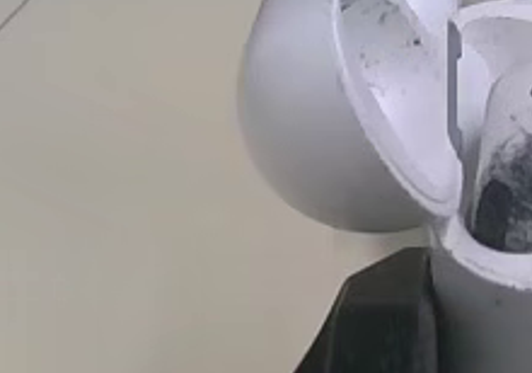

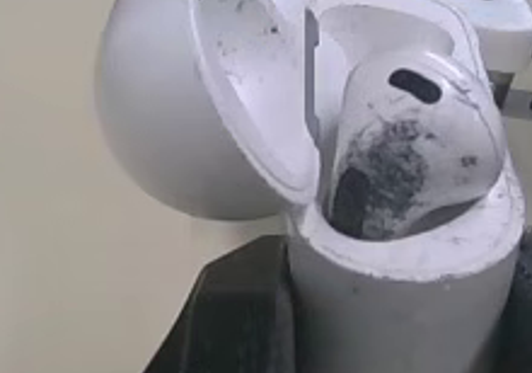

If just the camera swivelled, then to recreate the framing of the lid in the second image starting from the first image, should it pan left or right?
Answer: Right.
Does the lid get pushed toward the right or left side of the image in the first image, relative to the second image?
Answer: Right.
